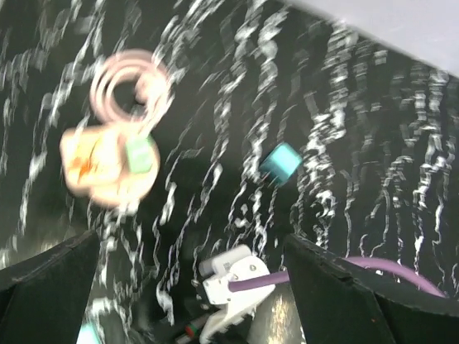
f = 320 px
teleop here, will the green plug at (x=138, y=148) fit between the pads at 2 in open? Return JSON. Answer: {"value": true}
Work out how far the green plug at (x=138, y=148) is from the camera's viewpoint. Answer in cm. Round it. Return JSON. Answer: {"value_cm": 37}
